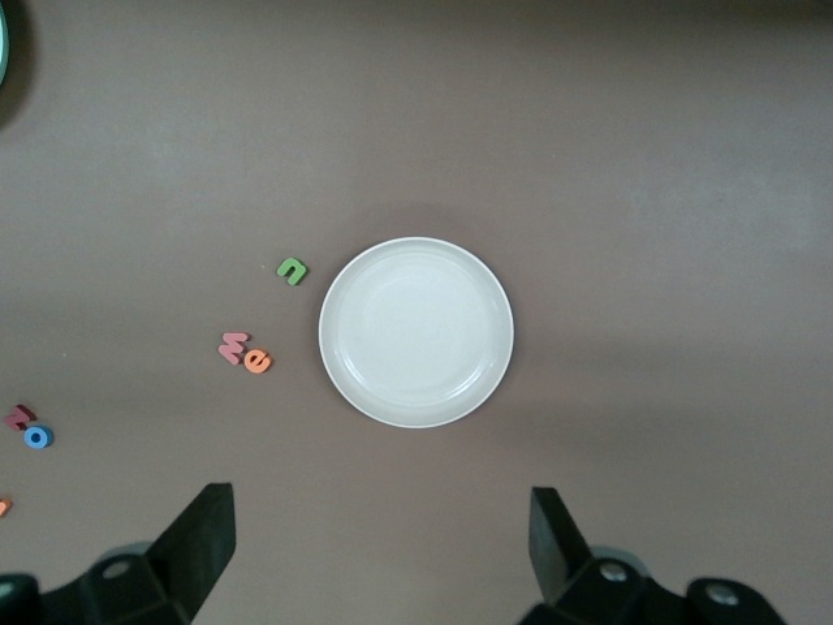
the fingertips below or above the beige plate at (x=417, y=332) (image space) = below
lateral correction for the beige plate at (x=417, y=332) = right
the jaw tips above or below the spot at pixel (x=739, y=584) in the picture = above
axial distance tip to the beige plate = 0.37 meters
